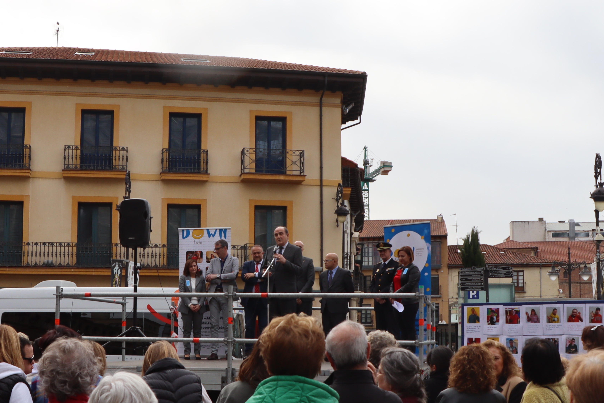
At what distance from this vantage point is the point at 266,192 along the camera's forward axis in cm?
2957

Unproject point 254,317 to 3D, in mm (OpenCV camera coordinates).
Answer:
(-694, 1693, 10710)

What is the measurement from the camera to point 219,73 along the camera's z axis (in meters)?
29.5

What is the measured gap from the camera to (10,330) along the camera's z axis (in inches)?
216

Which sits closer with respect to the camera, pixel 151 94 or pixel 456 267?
pixel 151 94

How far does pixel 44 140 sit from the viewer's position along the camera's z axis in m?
29.0

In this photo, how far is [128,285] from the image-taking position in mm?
19891

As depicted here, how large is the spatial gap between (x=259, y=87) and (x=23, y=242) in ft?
36.3

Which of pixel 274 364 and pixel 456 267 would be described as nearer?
pixel 274 364

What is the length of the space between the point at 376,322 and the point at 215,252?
3693 millimetres

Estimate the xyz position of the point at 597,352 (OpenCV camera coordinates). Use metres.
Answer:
(1.39, 0.71, 3.49)

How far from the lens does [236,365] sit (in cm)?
872

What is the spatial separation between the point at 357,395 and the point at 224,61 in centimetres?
2943

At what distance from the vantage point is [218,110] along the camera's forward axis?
2981 centimetres

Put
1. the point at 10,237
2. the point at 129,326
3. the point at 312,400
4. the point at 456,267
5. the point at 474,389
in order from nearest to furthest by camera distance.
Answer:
the point at 312,400 → the point at 474,389 → the point at 129,326 → the point at 10,237 → the point at 456,267

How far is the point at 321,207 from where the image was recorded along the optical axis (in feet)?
96.6

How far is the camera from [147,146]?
2942 cm

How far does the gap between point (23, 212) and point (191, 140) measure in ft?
23.4

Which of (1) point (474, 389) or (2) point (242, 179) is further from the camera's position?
(2) point (242, 179)

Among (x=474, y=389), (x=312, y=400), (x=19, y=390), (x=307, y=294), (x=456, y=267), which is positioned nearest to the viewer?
(x=312, y=400)

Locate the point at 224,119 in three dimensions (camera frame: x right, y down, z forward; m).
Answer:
(-3.07, -3.22, 29.77)

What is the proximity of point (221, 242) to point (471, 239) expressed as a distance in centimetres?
5113

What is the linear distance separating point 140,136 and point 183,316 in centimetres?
1878
